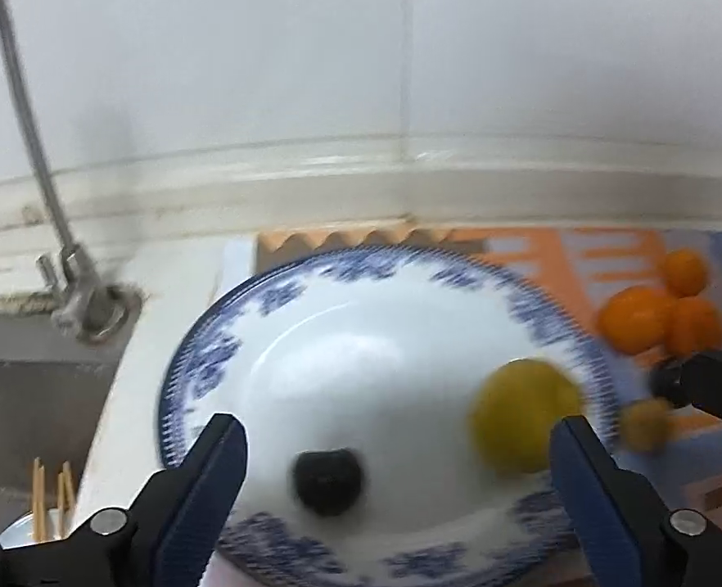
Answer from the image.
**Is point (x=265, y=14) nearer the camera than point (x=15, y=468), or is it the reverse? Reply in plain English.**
The closer one is point (x=15, y=468).

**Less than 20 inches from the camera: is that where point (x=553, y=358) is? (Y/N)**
Y

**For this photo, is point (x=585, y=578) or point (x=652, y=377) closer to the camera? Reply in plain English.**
Point (x=585, y=578) is closer.

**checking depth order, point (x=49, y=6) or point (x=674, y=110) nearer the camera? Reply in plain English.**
That would be point (x=49, y=6).

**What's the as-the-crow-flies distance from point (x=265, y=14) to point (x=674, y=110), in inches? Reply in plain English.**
12.3 inches

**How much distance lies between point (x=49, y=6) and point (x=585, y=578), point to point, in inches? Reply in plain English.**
17.5 inches

